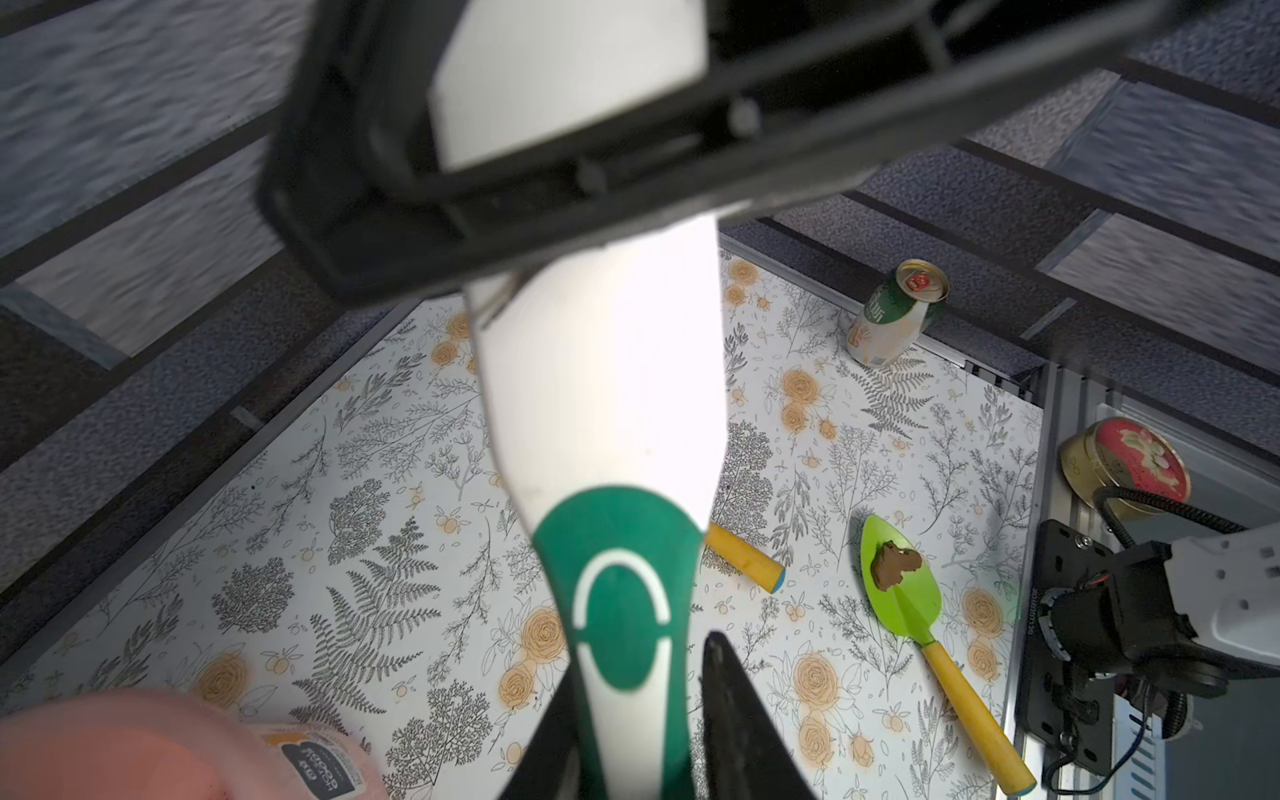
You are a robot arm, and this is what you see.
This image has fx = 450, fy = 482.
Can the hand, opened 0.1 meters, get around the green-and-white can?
yes
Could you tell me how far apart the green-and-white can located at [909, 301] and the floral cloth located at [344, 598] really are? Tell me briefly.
Roughly 0.593 meters.
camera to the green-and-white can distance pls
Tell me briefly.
About 0.461 meters.
